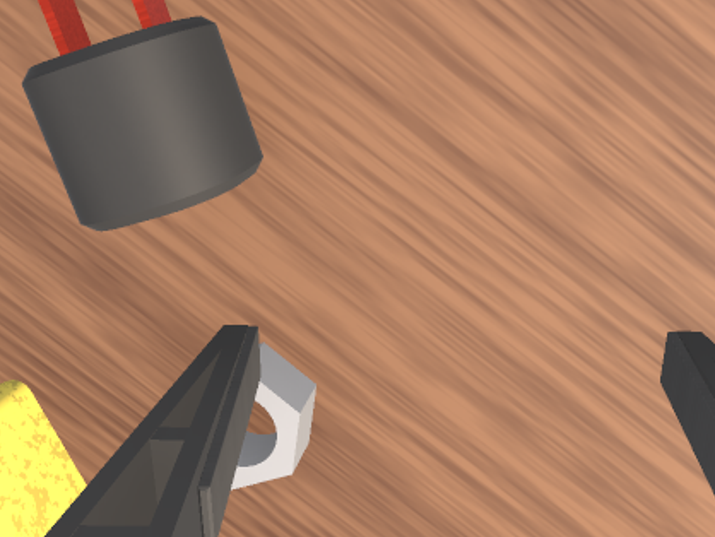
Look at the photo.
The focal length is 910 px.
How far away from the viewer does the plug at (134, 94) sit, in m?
0.113 m
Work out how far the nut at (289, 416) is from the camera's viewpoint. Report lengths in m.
0.142 m
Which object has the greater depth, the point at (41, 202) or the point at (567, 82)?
The point at (41, 202)
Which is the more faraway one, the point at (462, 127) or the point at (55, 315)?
The point at (55, 315)
